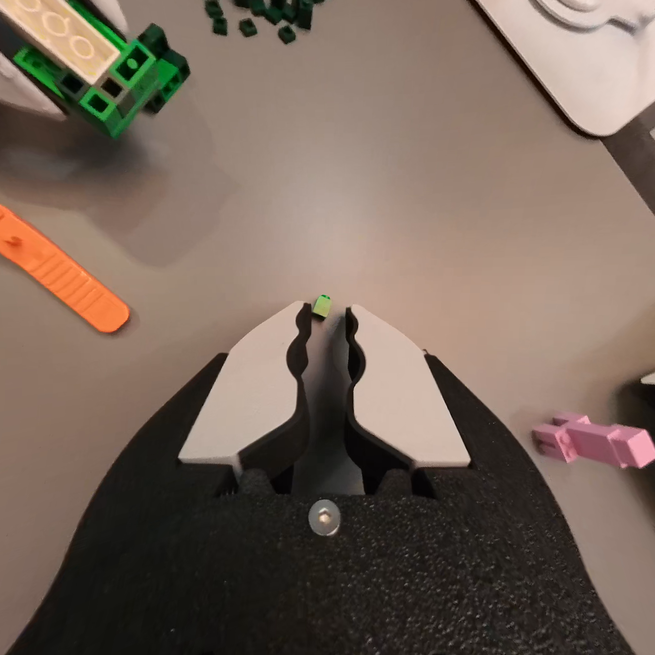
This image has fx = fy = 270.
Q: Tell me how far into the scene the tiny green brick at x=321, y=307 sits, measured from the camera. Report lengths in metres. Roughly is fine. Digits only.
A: 0.14
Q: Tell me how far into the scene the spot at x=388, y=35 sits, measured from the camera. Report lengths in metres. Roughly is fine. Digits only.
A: 0.18
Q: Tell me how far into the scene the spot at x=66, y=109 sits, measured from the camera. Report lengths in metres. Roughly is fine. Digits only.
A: 0.11
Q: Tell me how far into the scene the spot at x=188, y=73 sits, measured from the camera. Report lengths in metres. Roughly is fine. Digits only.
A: 0.15
